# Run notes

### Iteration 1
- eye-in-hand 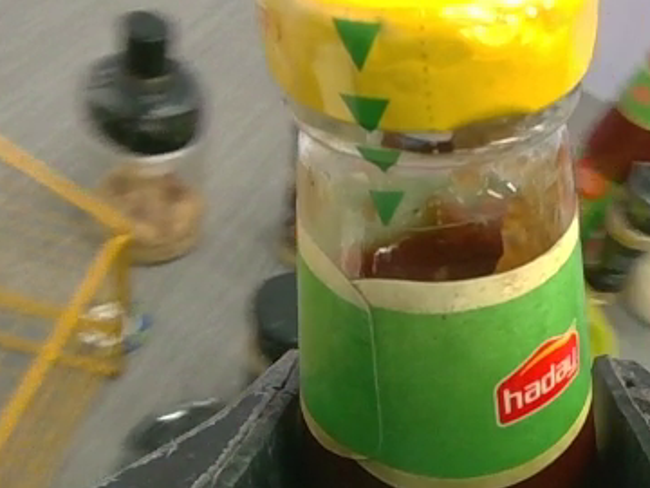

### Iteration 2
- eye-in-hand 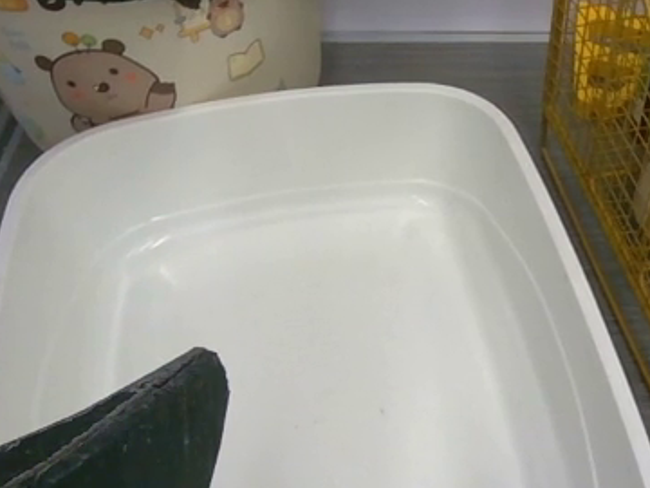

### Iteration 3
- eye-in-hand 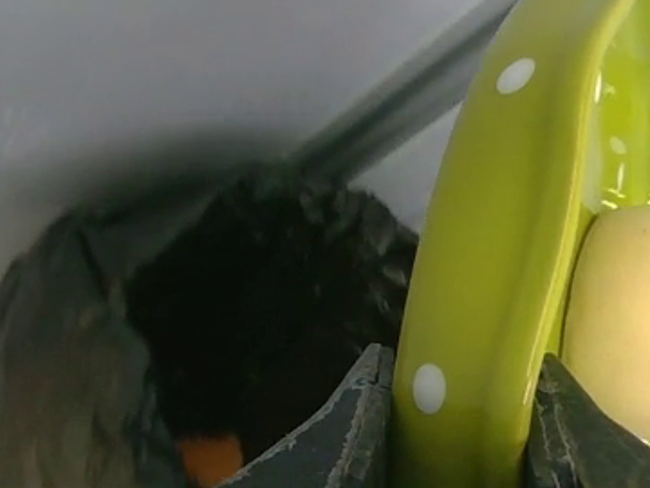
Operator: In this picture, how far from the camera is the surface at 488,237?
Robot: about 4.6 in
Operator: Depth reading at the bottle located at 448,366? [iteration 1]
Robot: about 3.3 in
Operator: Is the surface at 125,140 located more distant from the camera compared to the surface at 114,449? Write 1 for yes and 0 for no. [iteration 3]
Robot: 1
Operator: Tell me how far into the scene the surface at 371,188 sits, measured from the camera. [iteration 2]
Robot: about 19.9 in
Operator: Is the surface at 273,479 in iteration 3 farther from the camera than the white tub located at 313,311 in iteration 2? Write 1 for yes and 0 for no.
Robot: 0
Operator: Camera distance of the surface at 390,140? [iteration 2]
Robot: about 19.2 in
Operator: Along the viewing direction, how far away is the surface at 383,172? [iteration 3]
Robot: about 18.2 in
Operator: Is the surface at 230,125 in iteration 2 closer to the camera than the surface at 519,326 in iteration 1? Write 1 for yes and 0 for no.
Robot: 0
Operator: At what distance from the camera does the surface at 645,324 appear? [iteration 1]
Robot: about 20.4 in
